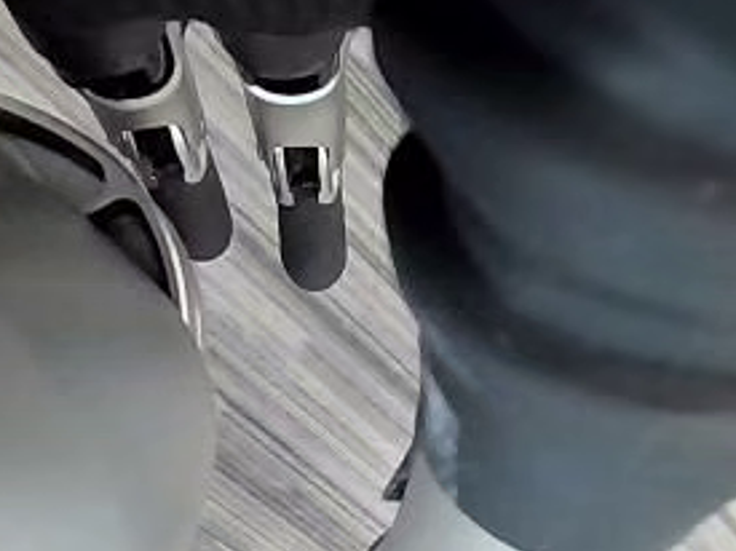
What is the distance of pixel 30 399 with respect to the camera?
0.11 meters

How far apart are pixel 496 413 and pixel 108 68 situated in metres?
0.10

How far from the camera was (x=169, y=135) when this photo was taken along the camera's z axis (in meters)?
0.20

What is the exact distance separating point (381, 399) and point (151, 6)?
1.912 ft

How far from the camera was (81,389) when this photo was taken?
0.12m

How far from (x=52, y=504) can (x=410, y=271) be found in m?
0.06

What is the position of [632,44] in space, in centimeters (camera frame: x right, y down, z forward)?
(1.8, -1.5, 5.6)

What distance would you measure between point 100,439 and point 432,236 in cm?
7.1

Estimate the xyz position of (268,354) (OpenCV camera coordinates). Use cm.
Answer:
(-7.5, 6.2, 60.9)

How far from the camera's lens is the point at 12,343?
4.32 inches

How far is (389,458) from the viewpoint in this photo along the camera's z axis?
662 millimetres

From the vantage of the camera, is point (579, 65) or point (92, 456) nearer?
point (579, 65)

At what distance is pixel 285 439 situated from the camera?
614mm

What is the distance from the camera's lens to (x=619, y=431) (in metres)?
0.07

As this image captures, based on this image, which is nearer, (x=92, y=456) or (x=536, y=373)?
(x=536, y=373)

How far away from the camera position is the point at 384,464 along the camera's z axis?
65.9 cm

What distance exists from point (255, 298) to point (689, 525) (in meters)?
0.52

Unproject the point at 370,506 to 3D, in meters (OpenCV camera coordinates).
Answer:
(0.001, 0.194, 0.653)

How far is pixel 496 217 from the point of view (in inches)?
2.62

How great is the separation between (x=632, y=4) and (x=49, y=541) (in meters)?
0.10
